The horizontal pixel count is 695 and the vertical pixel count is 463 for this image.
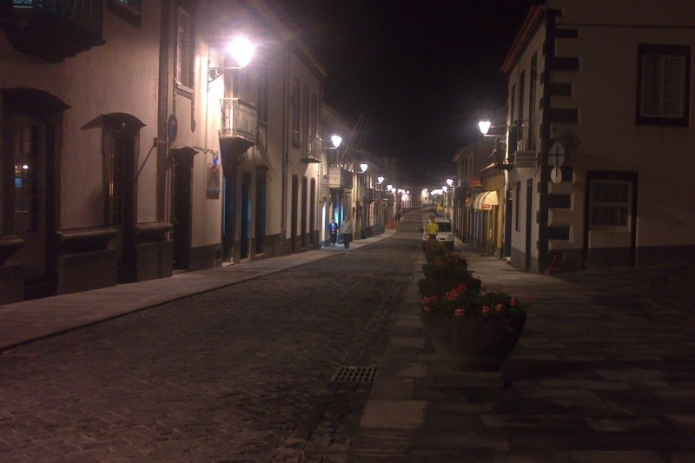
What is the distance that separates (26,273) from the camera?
13.5 metres

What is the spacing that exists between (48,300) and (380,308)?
20.0 ft

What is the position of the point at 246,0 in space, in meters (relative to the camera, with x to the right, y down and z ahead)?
(-3.49, -7.97, 25.91)

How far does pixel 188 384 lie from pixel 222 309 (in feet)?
20.1

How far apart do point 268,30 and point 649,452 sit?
26.9m

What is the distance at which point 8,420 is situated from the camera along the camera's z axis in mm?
6211

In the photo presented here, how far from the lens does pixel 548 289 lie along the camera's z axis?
17922mm

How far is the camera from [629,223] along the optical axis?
20688 mm

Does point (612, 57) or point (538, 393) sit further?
point (612, 57)

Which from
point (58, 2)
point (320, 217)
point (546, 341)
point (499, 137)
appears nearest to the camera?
point (546, 341)

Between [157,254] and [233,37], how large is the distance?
8.54 m

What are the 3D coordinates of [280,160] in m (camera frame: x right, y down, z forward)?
(-2.91, -3.08, 32.50)

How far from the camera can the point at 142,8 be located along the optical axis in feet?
57.1

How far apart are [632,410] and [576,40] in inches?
626

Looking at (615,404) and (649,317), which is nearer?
(615,404)

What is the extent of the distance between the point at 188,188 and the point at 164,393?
1432 centimetres

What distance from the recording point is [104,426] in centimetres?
612

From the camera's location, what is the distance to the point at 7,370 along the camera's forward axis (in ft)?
26.6

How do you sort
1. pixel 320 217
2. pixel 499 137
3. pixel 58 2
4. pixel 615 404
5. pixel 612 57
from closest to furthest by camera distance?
pixel 615 404 → pixel 58 2 → pixel 612 57 → pixel 499 137 → pixel 320 217

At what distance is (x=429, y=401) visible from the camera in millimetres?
7027

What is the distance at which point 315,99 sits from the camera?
41.6 meters

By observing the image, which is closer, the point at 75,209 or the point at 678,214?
the point at 75,209

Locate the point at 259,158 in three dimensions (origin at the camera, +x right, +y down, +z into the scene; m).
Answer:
(-3.41, -2.82, 29.03)
